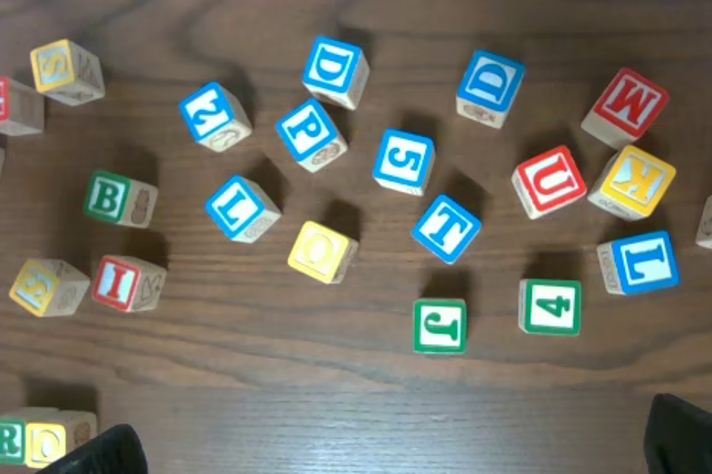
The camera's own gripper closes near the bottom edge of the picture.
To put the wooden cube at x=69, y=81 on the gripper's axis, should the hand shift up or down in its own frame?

To aim directly at the wooden cube at x=69, y=81, the end effector must shift, in its own frame, up.

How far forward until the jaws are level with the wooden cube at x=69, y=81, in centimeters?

In the pointing direction, the distance still to close between the jaws and the wooden cube at x=69, y=81 is 27.6 centimeters.

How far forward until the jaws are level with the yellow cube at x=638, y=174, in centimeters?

In the pointing direction, the distance still to close between the jaws and the yellow cube at x=638, y=174 is 19.7 centimeters.

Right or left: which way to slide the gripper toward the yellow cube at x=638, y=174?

Horizontally, the yellow cube at x=638, y=174 is offset from the gripper to the right.

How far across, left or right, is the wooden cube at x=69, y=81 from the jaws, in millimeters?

The TCP must translate sideways to align with the wooden cube at x=69, y=81, by 207 millimeters to the left.

